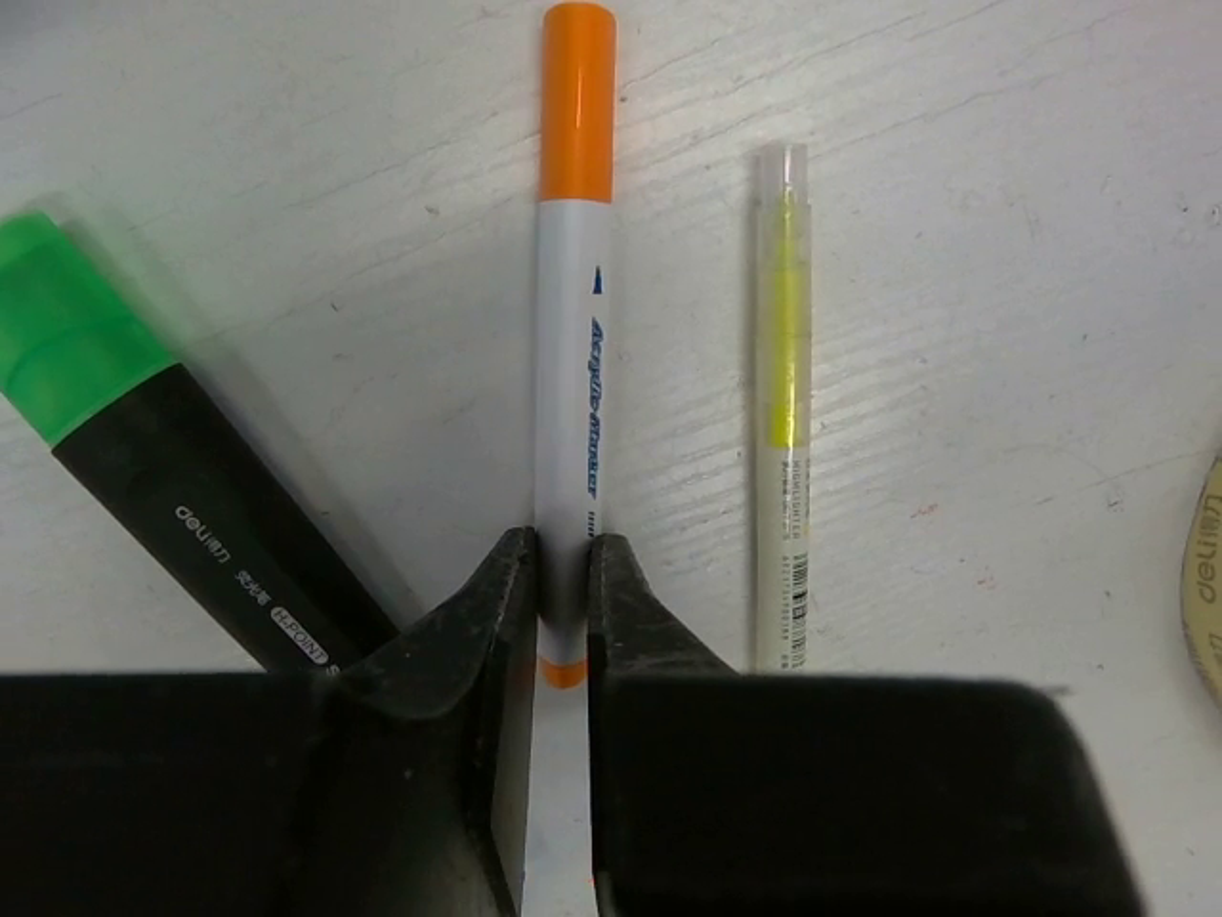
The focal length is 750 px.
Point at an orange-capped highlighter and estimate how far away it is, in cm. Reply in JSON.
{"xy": [579, 29], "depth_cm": 12.0}
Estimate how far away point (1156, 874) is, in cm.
3.0
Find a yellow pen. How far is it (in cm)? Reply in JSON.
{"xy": [783, 211], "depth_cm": 13.6}
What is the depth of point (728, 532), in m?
0.151
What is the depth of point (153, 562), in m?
0.148
